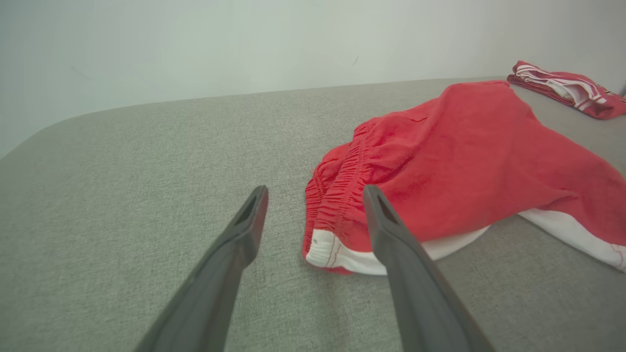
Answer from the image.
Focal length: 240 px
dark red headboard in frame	nope
